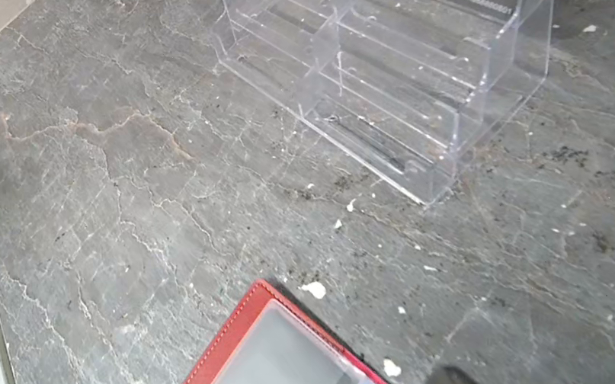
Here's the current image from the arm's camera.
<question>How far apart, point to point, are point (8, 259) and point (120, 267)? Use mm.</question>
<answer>~110 mm</answer>
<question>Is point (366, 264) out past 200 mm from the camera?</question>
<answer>yes</answer>
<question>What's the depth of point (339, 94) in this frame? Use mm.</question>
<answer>~367 mm</answer>
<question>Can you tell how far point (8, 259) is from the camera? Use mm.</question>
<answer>~378 mm</answer>
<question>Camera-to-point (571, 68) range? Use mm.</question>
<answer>~335 mm</answer>
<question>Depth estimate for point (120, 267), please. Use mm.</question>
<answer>~350 mm</answer>
